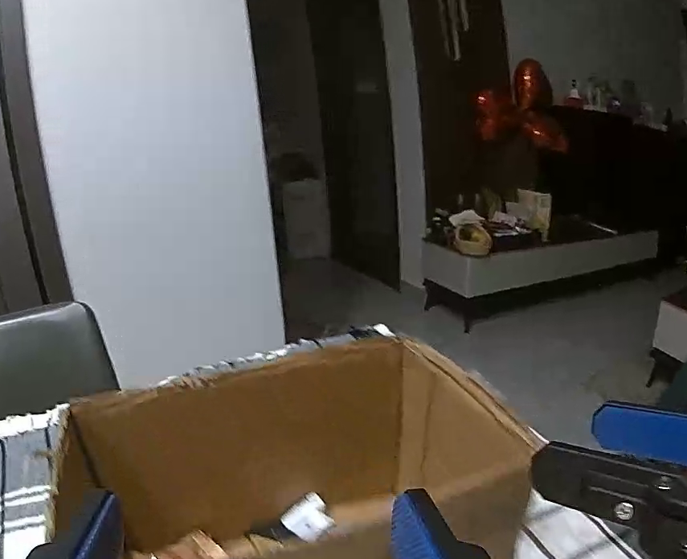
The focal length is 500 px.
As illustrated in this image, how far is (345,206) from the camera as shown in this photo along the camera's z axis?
3.40 m

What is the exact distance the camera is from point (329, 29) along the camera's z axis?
300.3cm

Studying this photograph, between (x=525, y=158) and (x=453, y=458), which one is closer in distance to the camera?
(x=453, y=458)

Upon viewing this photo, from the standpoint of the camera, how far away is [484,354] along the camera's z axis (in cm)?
216.4

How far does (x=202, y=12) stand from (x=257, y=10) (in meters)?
2.48

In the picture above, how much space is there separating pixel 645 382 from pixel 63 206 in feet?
7.51

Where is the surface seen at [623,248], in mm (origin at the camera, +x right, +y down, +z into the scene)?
(1814, -276, 2836)

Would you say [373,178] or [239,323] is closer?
[239,323]

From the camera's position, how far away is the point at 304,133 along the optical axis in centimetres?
361.3

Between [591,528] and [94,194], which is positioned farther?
[94,194]

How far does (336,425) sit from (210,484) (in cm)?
9.7

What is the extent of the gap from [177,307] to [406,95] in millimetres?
1757

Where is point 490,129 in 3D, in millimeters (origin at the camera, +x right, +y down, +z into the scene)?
(791, -808, 2465)

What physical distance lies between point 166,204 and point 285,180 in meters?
2.37

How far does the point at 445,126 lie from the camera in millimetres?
2464

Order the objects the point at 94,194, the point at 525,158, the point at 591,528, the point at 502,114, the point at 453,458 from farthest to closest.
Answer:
the point at 525,158 > the point at 502,114 > the point at 94,194 > the point at 591,528 > the point at 453,458

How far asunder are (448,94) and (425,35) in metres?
0.33

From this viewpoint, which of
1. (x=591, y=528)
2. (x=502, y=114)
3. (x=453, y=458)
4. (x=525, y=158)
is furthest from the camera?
(x=525, y=158)

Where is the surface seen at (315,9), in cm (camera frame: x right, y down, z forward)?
(-11.2, -189.3, 308.1)

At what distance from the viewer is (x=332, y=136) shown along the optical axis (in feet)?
10.99

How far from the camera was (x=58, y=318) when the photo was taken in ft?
1.92

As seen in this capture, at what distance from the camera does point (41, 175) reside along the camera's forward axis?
1.08 metres

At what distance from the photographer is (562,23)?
266.4 cm
